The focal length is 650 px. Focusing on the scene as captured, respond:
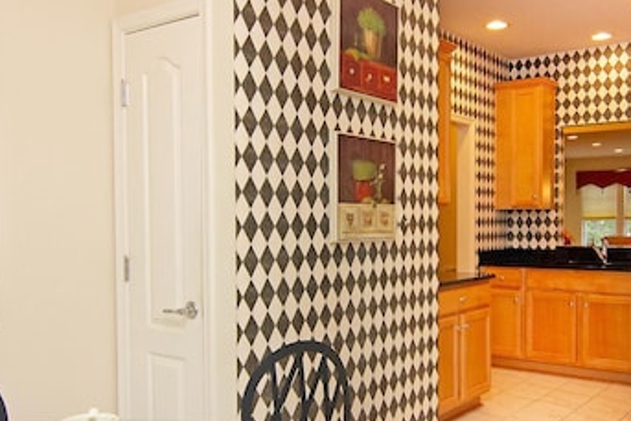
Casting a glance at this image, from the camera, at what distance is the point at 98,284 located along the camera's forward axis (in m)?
2.84

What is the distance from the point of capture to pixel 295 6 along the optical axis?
272 centimetres

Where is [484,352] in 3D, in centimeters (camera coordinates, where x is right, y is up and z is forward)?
(116, -97, 436)

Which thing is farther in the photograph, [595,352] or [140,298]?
[595,352]

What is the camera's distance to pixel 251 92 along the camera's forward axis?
99.4 inches

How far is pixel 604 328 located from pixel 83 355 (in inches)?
155

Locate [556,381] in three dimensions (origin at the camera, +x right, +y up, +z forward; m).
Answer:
(1.95, -1.39, 5.10)

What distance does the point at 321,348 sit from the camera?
2.08 meters

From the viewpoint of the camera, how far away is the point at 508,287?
17.9 feet

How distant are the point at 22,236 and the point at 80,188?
311mm

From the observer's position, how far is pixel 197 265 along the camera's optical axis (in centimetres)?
254

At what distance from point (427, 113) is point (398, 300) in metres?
1.03

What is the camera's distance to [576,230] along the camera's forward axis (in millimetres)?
5740

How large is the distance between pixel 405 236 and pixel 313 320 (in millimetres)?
810

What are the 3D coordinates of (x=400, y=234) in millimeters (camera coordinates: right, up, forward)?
(434, -124, 3289)

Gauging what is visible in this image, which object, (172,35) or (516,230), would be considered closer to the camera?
(172,35)

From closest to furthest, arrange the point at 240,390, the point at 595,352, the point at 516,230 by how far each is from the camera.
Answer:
the point at 240,390 → the point at 595,352 → the point at 516,230

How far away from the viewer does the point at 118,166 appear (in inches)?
112

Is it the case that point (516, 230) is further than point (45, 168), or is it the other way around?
point (516, 230)

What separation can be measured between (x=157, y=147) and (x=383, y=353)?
1445 millimetres

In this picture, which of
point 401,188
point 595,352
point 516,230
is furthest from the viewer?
point 516,230

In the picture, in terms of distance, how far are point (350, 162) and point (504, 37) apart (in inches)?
118

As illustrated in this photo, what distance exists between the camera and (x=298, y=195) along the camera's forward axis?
2.73m
